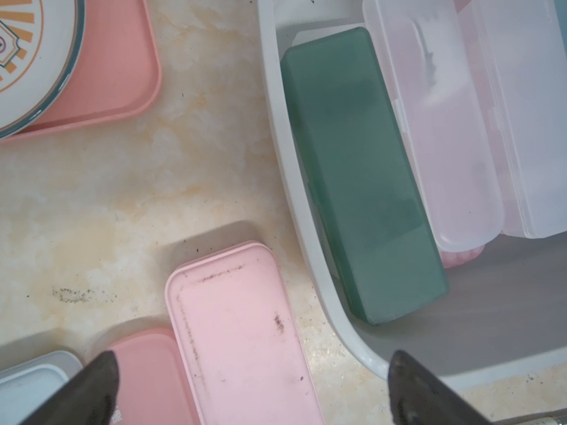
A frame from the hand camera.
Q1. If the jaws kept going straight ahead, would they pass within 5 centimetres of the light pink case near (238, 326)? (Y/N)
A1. N

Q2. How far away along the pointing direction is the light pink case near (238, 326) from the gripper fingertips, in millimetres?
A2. 82 millimetres

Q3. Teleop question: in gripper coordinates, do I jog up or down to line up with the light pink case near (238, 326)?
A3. down

